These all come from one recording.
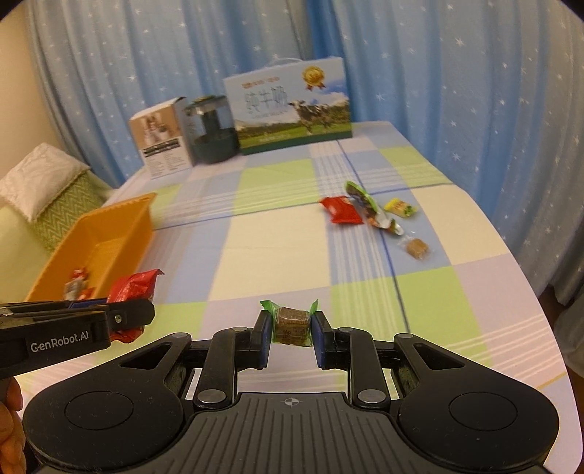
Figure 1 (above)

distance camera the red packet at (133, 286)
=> 17.4 centimeters.
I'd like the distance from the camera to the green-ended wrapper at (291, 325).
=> 13.5 centimeters.
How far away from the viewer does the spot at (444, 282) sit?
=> 26.8 centimeters.
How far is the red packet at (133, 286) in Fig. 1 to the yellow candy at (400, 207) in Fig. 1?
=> 34.0 centimeters.
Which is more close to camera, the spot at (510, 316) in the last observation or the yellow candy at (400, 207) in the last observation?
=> The spot at (510, 316) in the last observation.
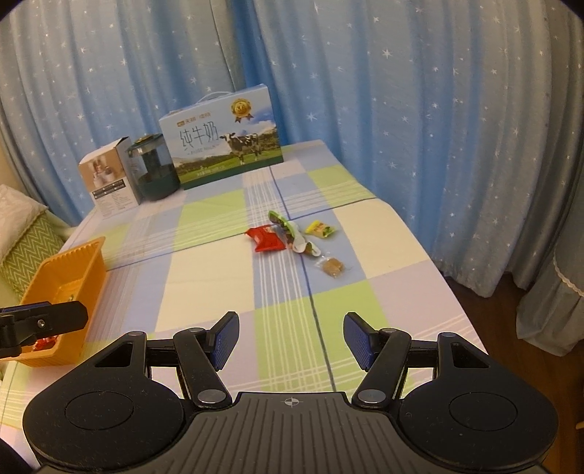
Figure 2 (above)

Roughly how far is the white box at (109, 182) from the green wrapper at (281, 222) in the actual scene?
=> 52.3 centimeters.
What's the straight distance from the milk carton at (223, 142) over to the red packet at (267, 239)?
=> 34.0 centimeters.
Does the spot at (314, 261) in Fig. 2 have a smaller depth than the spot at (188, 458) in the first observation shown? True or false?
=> False.
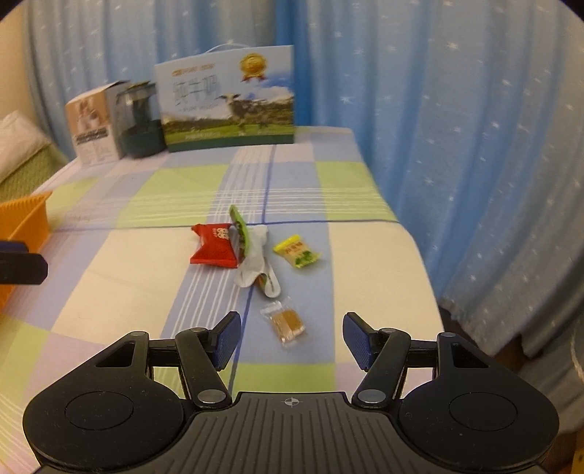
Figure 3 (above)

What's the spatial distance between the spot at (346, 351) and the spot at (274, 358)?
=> 5.6 centimeters.
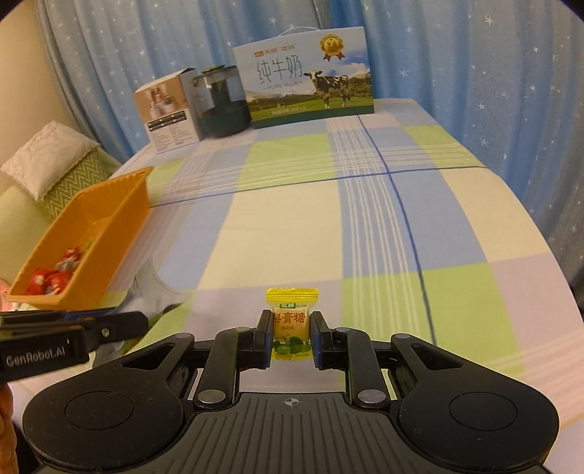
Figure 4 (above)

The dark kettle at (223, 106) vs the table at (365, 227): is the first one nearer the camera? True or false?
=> False.
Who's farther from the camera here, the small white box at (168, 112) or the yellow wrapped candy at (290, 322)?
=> The small white box.
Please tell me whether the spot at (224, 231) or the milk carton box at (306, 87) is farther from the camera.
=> The milk carton box at (306, 87).
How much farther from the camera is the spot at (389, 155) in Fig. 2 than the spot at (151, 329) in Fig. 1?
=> 51.9 centimeters.
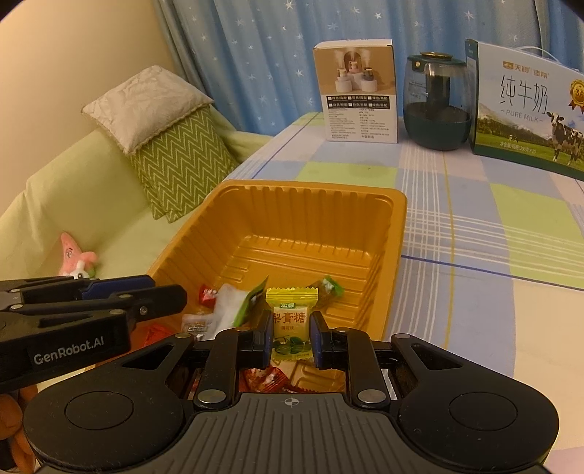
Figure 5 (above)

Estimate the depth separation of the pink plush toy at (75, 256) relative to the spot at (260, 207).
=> 55.7 centimeters.
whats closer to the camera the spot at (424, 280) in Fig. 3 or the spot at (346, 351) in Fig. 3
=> The spot at (346, 351) in Fig. 3.
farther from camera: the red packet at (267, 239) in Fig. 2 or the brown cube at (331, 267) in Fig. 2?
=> The red packet.
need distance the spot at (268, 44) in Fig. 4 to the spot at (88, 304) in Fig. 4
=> 54.9 centimeters.
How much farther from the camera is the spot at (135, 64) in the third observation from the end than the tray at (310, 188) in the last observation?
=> 39.3 centimeters.
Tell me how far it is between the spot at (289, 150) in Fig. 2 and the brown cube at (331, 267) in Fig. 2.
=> 49.5 centimeters.
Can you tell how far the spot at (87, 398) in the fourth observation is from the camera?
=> 4.5 centimeters.
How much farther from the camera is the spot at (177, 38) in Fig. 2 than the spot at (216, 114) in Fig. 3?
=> 17.4 centimeters.
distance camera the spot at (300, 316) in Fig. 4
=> 14.0 centimeters.
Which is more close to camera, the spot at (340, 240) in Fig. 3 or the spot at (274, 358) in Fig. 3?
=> The spot at (274, 358) in Fig. 3.
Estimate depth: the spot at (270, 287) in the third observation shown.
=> 23.6 centimeters.
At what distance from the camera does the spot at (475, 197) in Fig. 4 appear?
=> 28.1 centimeters.
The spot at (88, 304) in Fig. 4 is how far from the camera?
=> 25.7 centimeters.
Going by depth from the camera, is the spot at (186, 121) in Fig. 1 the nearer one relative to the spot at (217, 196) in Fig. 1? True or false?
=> False.
